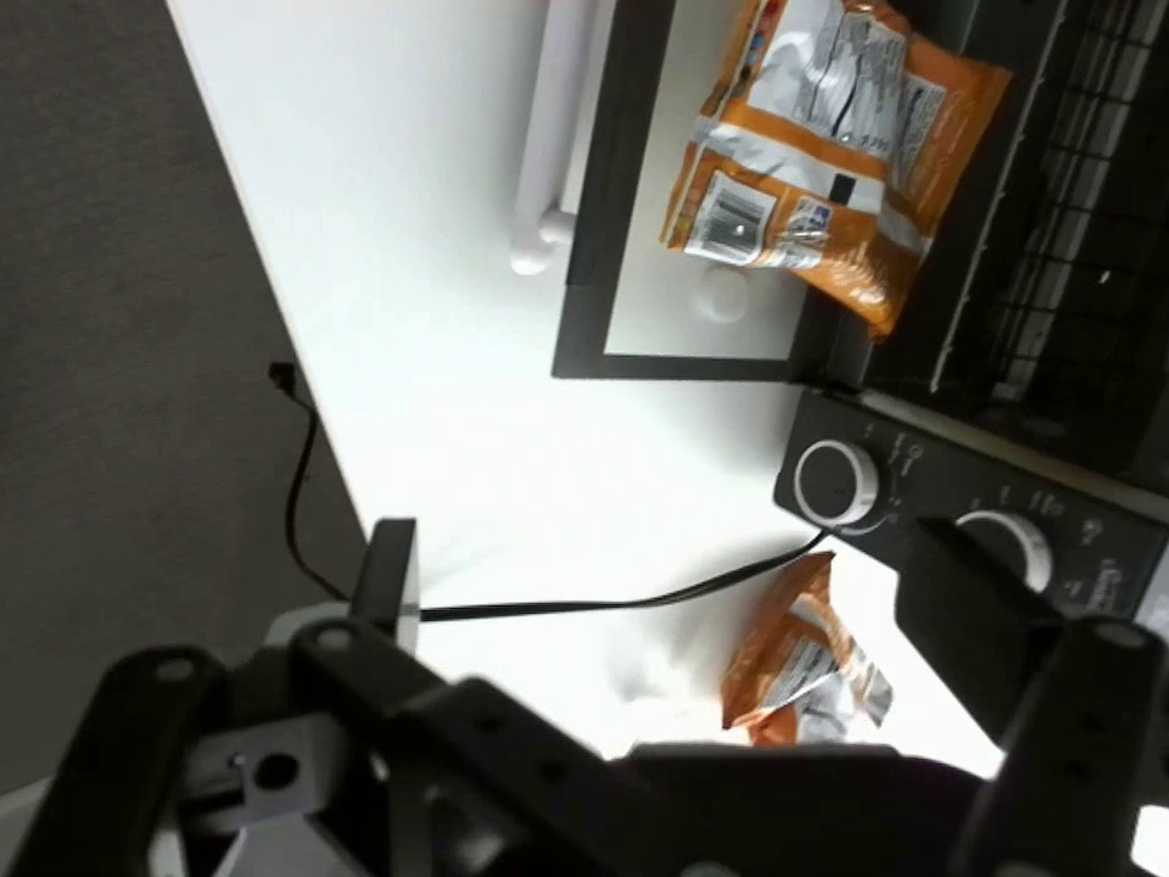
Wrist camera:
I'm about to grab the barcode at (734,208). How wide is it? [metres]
0.030m.
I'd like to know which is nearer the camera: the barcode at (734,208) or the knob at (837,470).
The barcode.
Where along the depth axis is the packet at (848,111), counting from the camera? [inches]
14.7in.
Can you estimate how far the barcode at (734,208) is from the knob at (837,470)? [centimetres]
15.1cm.
